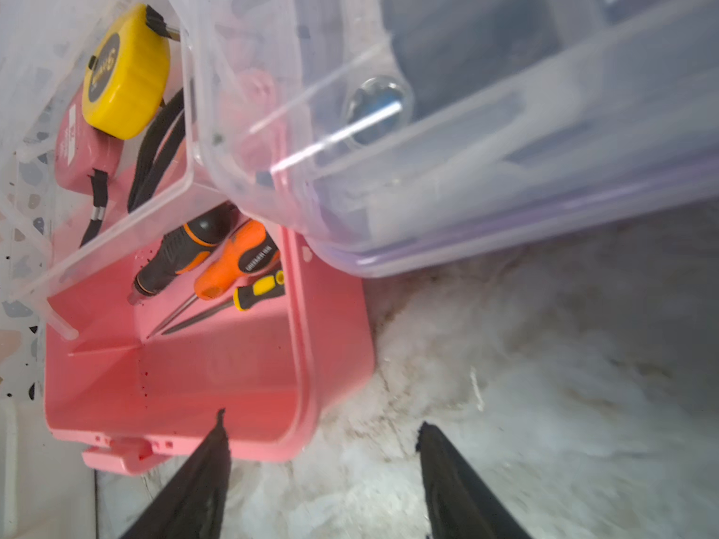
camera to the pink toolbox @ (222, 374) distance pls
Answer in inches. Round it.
9 in

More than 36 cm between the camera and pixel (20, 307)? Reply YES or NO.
YES

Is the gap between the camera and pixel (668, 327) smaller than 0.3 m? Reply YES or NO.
YES

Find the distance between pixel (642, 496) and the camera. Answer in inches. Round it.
5 in

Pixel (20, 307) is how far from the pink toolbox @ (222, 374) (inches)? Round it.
21 in

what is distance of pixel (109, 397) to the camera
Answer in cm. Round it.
26 cm

